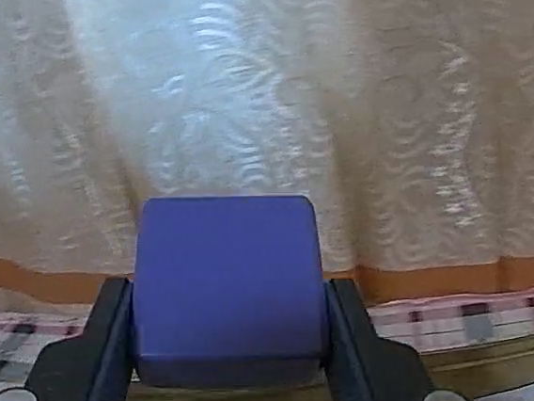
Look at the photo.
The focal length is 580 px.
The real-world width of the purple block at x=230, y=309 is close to 1.5 in.
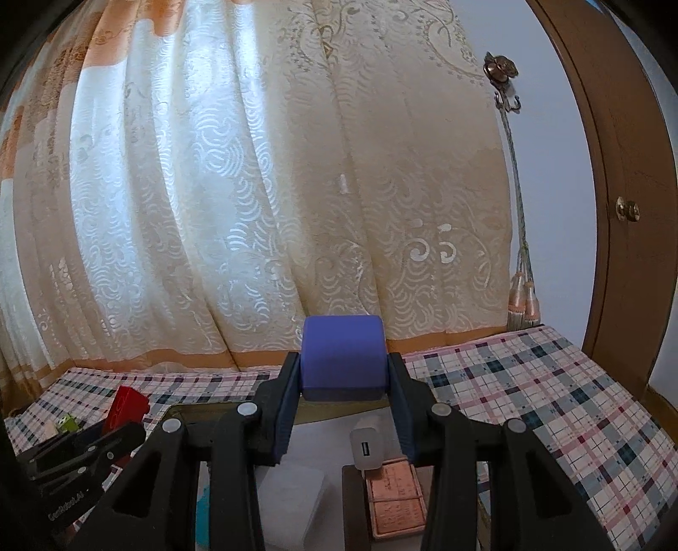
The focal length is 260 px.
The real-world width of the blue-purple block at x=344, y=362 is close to 1.5 in.
